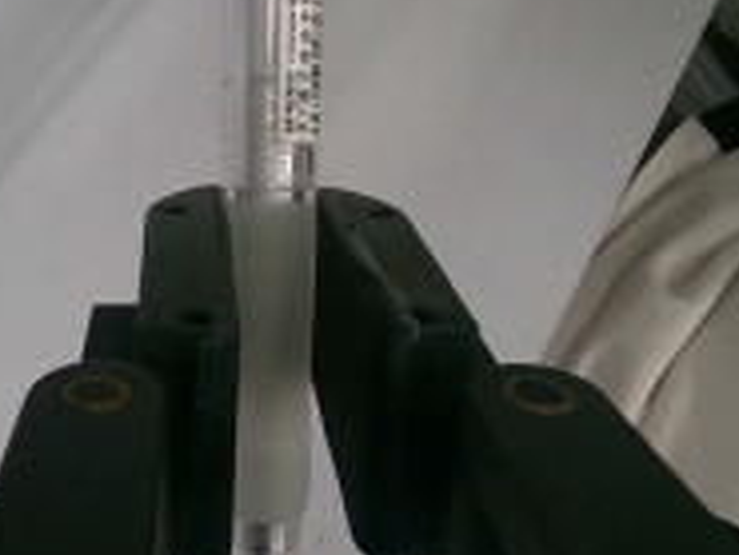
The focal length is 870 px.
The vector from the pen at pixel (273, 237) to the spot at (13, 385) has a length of 0.122m.
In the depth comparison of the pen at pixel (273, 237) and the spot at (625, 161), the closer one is the pen at pixel (273, 237).
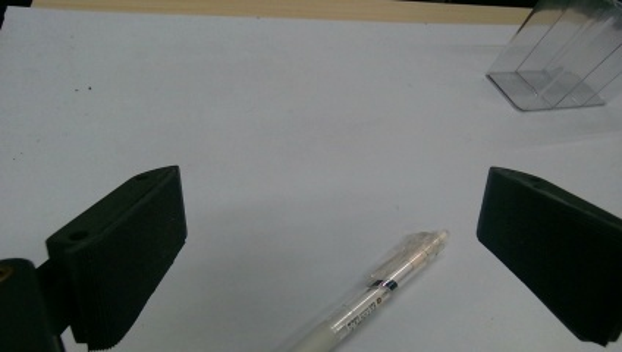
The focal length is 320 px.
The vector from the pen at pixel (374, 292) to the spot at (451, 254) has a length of 0.063m.
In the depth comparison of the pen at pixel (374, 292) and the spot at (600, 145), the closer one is the pen at pixel (374, 292).
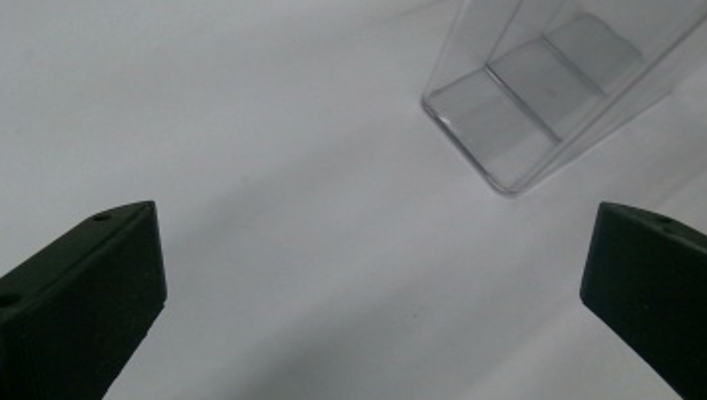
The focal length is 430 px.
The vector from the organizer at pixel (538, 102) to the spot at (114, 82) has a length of 0.186m.
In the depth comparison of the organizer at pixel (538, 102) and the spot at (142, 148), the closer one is the spot at (142, 148).
